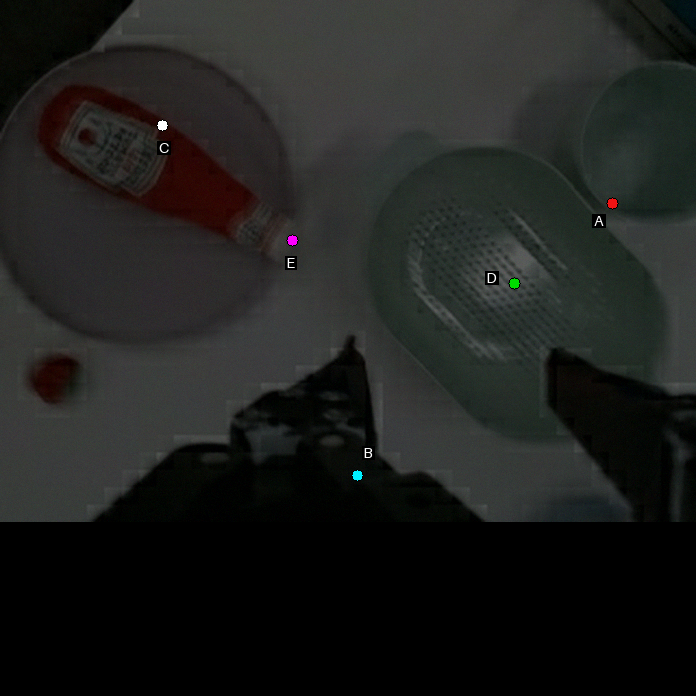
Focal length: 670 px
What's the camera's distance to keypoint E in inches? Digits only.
21.6

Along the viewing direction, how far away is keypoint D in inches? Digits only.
21.3

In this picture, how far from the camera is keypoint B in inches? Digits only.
3.9

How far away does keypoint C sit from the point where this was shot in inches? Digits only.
21.0

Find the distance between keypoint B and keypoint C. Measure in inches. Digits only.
19.0

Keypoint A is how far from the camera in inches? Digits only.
22.3

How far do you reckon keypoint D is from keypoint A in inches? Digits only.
4.4

